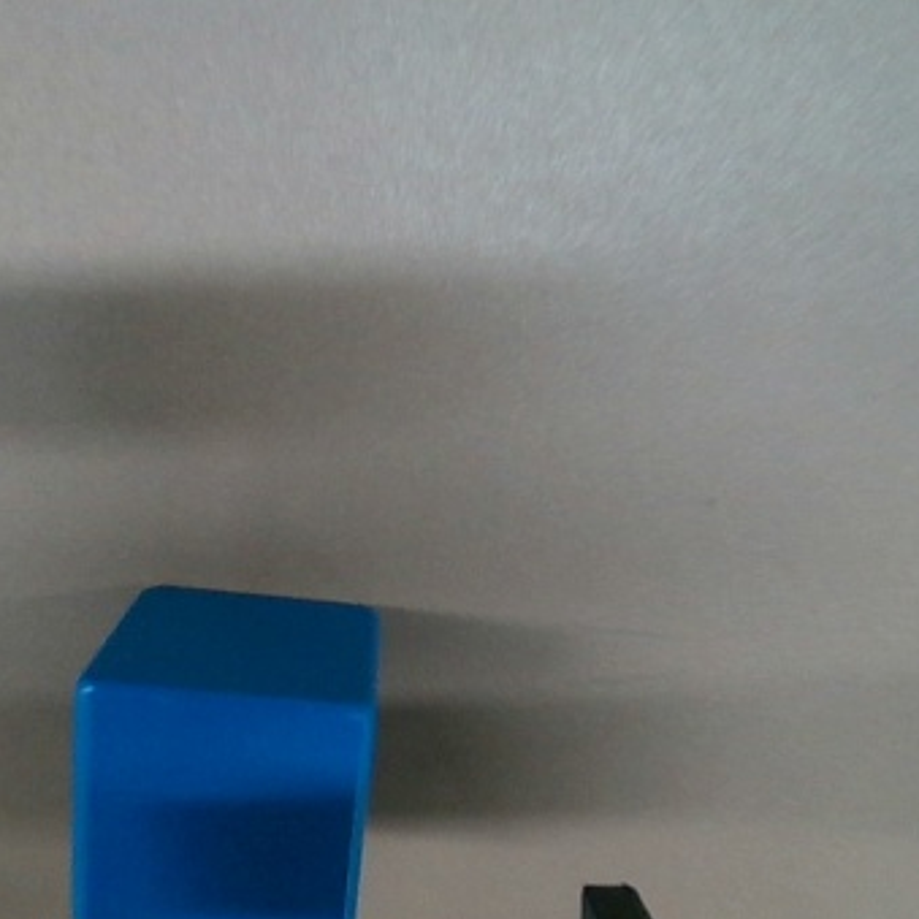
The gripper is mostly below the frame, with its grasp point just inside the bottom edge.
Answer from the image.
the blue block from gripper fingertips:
3.3 centimeters
